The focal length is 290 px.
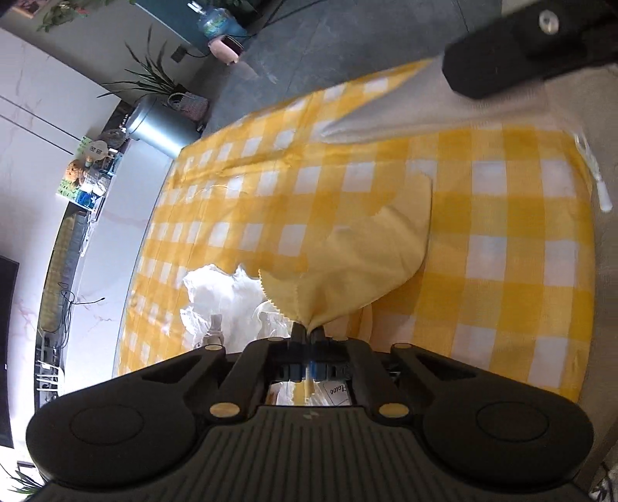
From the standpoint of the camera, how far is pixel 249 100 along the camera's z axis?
1.285 m

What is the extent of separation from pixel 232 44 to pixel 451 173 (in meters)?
2.069

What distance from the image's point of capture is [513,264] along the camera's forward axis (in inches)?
5.99

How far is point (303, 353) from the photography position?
0.108 meters

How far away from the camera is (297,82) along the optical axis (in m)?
1.106

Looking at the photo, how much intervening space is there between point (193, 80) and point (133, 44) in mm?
620

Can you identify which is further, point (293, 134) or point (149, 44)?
point (149, 44)

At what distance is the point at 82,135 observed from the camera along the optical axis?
1238 millimetres

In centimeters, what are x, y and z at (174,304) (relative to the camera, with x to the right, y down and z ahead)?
(-17.4, 5.8, 33.7)

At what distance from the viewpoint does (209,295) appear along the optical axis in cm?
24.1

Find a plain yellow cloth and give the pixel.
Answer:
(367, 263)

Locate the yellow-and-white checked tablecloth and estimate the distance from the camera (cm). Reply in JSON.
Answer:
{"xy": [502, 239], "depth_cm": 16.0}

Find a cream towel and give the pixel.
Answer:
(425, 112)

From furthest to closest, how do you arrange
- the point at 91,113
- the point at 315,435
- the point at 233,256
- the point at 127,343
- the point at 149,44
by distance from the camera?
the point at 149,44
the point at 91,113
the point at 127,343
the point at 233,256
the point at 315,435

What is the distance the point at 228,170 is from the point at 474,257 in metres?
0.306

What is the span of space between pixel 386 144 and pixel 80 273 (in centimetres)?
161.7

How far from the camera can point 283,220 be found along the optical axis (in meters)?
0.274

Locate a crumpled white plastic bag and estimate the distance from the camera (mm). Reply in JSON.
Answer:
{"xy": [220, 294], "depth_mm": 228}

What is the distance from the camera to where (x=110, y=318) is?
1305 millimetres

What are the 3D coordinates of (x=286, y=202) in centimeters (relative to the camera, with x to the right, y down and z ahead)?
(-2.4, -5.5, 27.9)

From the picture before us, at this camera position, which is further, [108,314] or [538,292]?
[108,314]
